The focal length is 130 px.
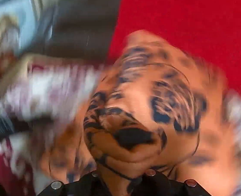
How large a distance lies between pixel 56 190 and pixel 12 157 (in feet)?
0.669

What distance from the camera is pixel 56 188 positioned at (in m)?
0.063

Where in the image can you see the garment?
(125, 132)

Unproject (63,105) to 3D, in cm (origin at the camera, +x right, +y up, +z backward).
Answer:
(-13.4, -1.6, -29.7)

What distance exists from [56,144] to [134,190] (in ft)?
0.574

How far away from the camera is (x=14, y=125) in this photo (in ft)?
0.451

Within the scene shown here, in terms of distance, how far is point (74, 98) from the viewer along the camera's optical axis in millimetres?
322

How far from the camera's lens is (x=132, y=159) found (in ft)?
0.227

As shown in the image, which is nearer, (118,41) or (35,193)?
(35,193)

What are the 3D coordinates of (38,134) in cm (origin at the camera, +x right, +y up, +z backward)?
(-16.2, -6.9, -22.3)

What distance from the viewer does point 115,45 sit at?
42.6 centimetres

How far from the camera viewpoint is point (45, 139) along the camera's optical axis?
214mm

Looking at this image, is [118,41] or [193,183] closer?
[193,183]

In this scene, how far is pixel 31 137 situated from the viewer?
0.214 m

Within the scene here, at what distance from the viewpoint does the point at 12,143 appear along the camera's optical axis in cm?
19.7

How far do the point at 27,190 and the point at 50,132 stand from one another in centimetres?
12.2

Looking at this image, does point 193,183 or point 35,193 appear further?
point 35,193

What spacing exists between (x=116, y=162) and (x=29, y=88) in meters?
0.416
